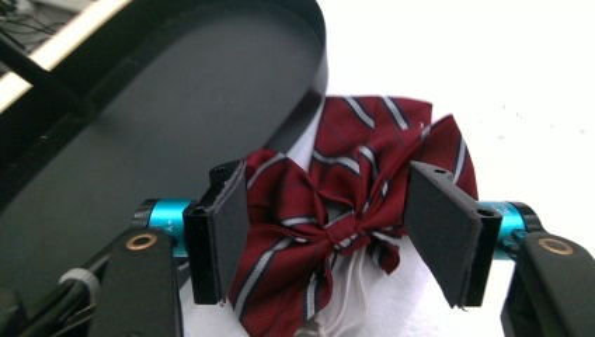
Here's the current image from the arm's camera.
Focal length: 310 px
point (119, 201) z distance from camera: 19 cm
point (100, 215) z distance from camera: 18 cm
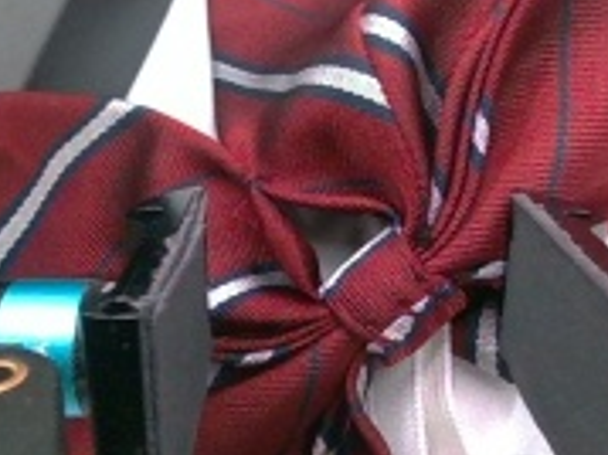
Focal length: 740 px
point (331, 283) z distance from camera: 10 cm
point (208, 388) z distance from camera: 9 cm
